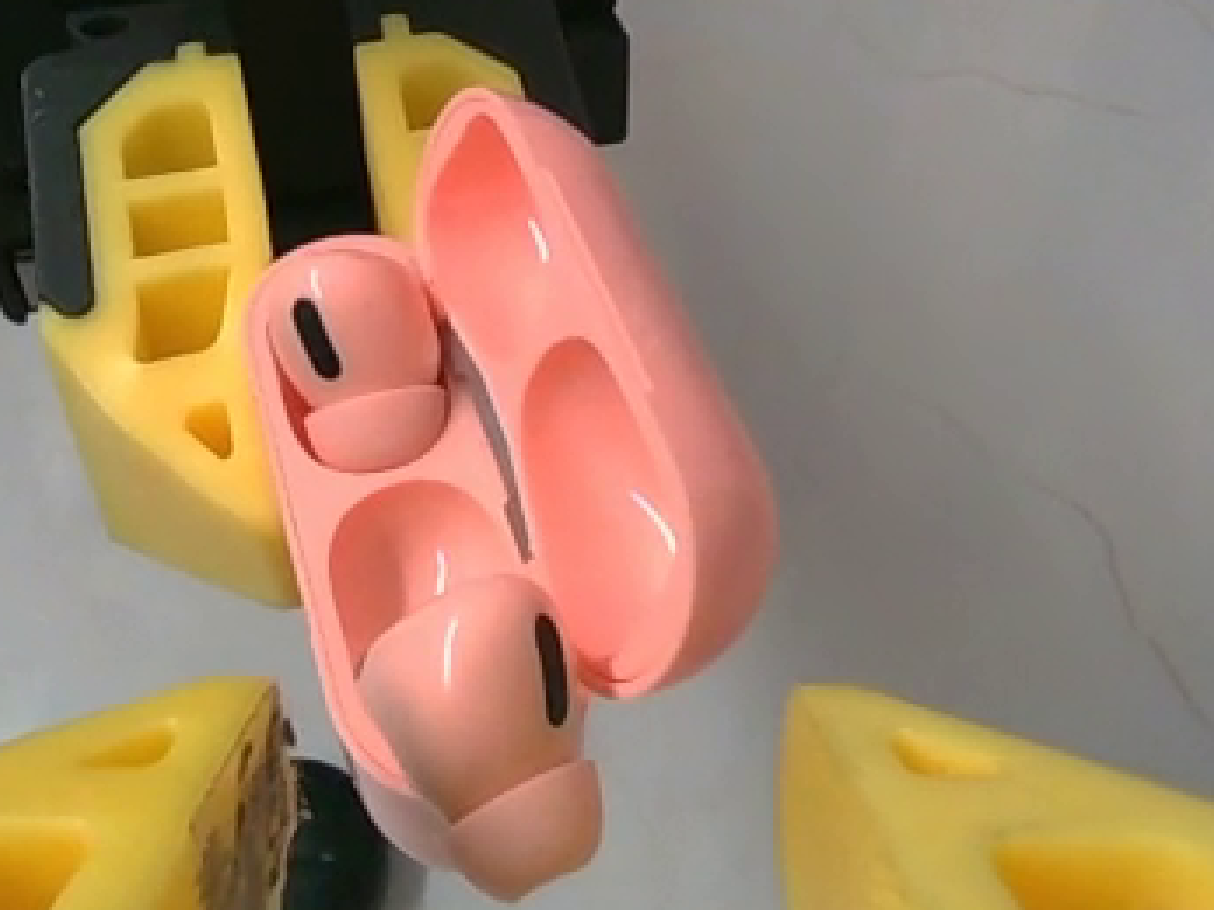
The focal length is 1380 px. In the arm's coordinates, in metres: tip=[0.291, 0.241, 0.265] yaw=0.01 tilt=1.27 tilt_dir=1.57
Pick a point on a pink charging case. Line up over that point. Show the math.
Pink charging case: pixel (470, 614)
Spot straight below the gripper: (531, 798)
Gap right in the picture ≈ -0.005 m
Gap up in the picture ≈ 0.009 m
Picture right, in the arm's axes = (cos(yaw), sin(yaw)) = (cos(0.01), sin(0.01)) = (1.000, 0.010)
Picture up, in the arm's axes = (-sin(yaw), cos(yaw)) = (-0.010, 1.000)
Move = gap right * picture right + gap up * picture up = -0.005 * (1.000, 0.010) + 0.009 * (-0.010, 1.000) = (-0.005, 0.009) m
Goal = tip + move = (0.291, 0.241) + (-0.005, 0.009) = (0.286, 0.250) m
Length of the move = sqrt((-0.005)^2 + 0.009^2) = 0.010 m
Already lined up (within 0.02 m)? 0.010 < 0.02, so yes
